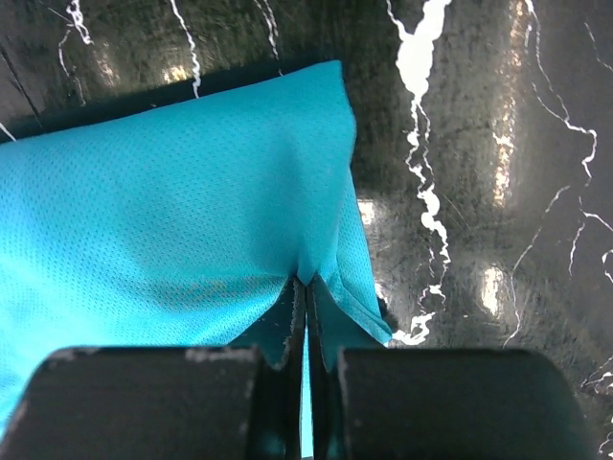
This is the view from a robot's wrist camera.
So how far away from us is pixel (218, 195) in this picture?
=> roughly 12.7 centimetres
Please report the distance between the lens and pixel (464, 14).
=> roughly 10.6 centimetres
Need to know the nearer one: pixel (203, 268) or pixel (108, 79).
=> pixel (108, 79)
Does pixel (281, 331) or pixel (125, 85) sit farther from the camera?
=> pixel (125, 85)
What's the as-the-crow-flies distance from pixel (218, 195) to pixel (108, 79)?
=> roughly 4.9 centimetres
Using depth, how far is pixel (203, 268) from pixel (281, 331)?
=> roughly 6.2 centimetres
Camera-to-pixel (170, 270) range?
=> roughly 13.9 centimetres
